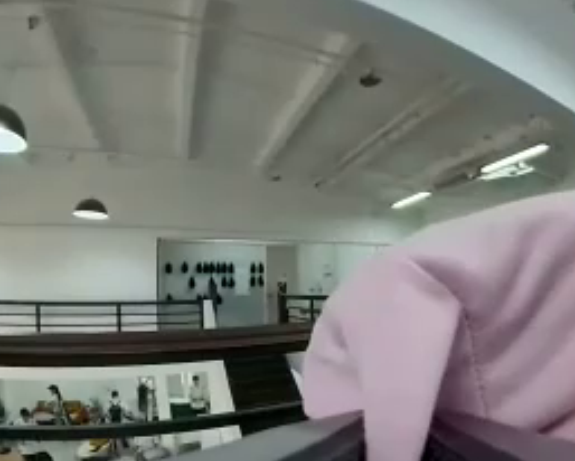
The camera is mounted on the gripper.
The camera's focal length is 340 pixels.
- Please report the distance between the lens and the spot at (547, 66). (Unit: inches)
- It's 65.2 in away.
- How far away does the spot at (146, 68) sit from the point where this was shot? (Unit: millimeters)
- That's 4233 mm.
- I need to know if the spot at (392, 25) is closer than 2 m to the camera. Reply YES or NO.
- YES
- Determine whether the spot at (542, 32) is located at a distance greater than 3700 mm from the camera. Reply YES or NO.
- NO
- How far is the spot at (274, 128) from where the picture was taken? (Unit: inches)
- I'd say 224.0 in.
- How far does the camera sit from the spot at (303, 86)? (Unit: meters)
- That's 4.479 m.
